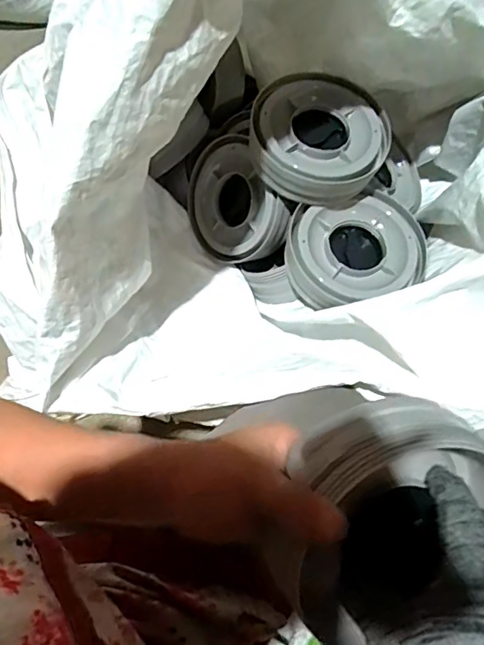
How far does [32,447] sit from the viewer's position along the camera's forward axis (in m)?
0.32

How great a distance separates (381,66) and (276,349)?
0.37m

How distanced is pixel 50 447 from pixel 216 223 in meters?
0.44

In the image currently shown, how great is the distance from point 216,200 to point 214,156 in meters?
0.06

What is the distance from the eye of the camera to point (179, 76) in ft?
1.22

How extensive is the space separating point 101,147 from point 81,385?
0.828ft

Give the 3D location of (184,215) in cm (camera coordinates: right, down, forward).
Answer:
(-8.4, -15.6, 74.5)

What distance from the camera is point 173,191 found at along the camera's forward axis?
740 millimetres

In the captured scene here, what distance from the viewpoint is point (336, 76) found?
61.7cm

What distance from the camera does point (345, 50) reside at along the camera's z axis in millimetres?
554

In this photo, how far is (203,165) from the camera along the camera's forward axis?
2.282 ft

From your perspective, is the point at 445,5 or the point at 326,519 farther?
the point at 445,5

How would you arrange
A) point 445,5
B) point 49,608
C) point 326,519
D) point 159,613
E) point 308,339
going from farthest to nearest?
point 308,339, point 445,5, point 159,613, point 326,519, point 49,608

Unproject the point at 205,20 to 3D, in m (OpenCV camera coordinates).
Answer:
(-0.026, -0.214, 0.362)

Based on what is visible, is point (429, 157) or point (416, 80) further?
point (429, 157)

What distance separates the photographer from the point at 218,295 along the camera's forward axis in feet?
2.32

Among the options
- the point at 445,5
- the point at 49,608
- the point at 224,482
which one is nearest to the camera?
the point at 49,608

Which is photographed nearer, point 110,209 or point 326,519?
point 326,519

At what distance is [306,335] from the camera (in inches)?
27.78

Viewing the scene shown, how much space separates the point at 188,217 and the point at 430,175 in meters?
0.36

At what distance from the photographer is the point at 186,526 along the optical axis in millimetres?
313

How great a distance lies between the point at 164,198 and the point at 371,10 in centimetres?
35.6

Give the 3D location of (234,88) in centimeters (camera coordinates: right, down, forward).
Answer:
(-1.1, -34.9, 76.3)
